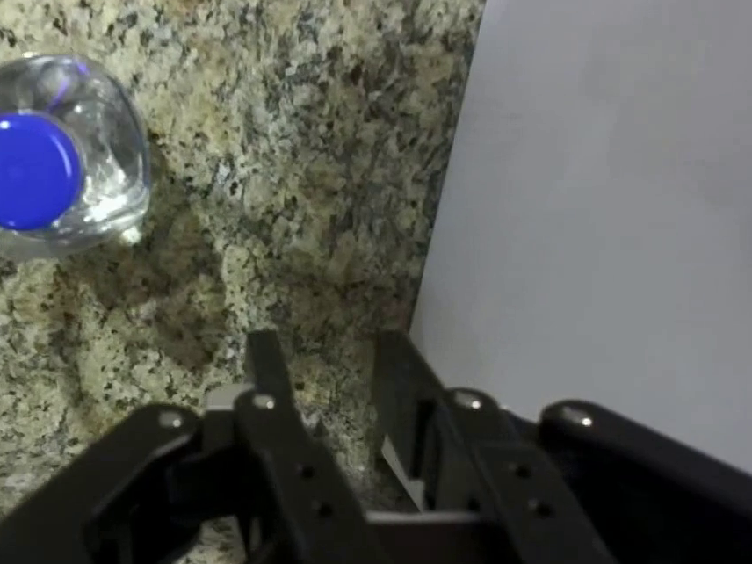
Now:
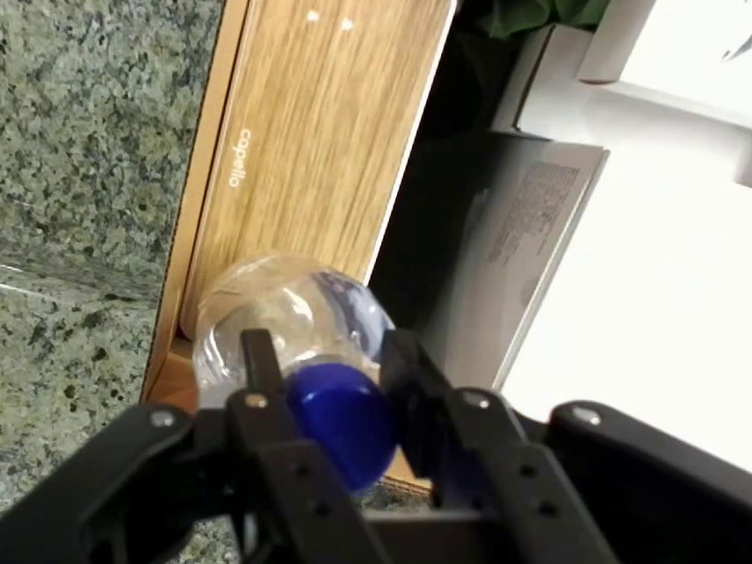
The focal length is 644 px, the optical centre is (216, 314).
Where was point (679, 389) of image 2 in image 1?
out of view
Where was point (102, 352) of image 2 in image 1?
out of view
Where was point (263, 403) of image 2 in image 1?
on the gripper
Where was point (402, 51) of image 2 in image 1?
out of view
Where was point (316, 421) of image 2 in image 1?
moved
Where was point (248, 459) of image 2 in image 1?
on the gripper
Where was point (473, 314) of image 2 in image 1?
out of view
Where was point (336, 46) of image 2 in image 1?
out of view
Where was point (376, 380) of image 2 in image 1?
moved
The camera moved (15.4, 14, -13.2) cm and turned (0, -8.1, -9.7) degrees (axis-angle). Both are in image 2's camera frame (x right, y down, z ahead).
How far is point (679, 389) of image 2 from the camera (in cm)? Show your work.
In image 1: out of view, so can't triangulate
Estimated depth ≈ 30.4 cm
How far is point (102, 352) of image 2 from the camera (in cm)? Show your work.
In image 1: out of view, so can't triangulate
Estimated depth ≈ 42.3 cm
